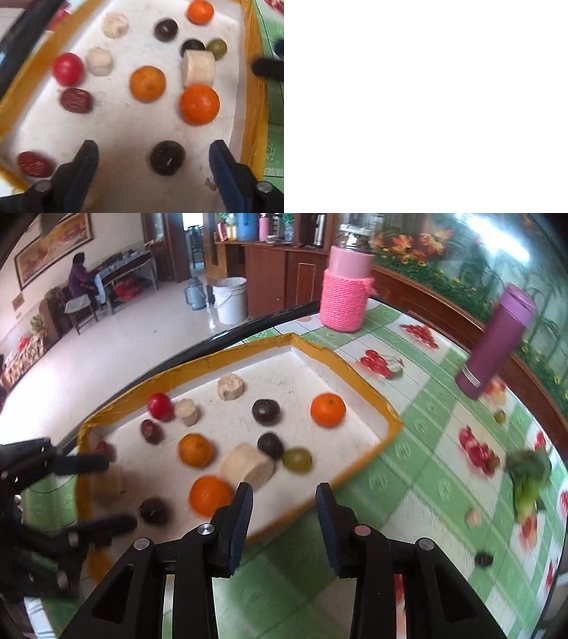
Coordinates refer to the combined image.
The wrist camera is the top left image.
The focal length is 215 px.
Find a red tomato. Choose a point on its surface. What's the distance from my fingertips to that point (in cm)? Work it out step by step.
Where the fingertips would meet: at (152, 143), depth ~ 13.1 cm
Red tomato: at (68, 69), depth ~ 16.7 cm
Forward = object depth - fingertip depth = 16.7 - 13.1 = 3.6 cm
Right of the fingertips ~ -7.0 cm
Down from the fingertips ~ -5.0 cm
Straight-line distance = sqrt(forward**2 + right**2 + down**2) = sqrt(3.6**2 + (-7.0)**2 + (-5.0)**2) = 9.3 cm
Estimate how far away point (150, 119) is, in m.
0.18
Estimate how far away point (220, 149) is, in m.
0.10
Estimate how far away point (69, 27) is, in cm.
19.3
